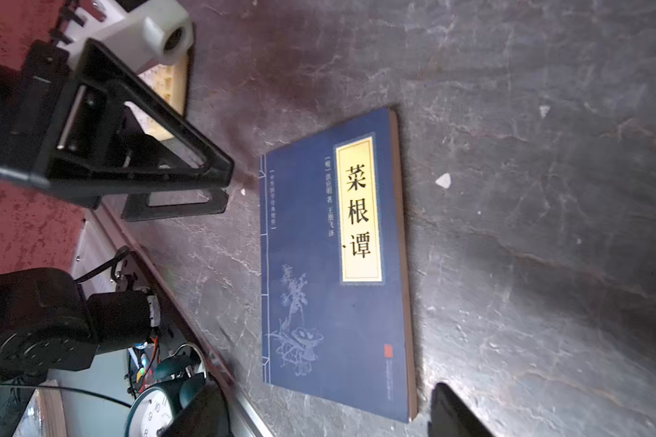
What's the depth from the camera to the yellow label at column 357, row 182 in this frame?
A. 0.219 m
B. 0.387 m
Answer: A
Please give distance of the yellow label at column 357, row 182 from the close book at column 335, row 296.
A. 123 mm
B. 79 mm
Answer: B
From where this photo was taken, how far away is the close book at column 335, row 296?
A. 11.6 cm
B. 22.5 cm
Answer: B
